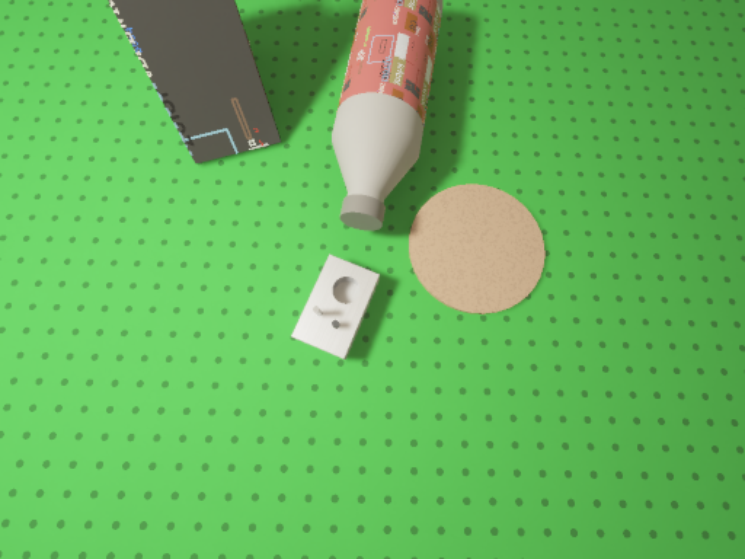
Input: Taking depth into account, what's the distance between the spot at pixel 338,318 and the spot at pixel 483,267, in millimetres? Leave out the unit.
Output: 117
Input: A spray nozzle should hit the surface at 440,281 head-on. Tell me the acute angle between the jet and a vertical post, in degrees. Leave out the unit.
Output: 0
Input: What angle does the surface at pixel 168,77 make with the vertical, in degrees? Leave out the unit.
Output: 31
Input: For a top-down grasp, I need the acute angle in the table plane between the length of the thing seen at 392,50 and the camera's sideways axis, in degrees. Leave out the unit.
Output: 80
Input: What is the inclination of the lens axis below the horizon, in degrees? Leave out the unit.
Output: 76
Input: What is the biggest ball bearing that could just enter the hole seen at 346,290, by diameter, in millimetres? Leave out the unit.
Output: 19
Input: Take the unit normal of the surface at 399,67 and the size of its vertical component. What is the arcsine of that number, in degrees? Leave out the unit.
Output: 75
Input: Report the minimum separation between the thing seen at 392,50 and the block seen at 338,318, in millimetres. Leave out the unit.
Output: 24
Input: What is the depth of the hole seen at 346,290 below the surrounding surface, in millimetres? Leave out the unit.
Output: 14
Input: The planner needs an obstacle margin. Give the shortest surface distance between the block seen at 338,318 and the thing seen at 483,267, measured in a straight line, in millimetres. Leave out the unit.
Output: 28
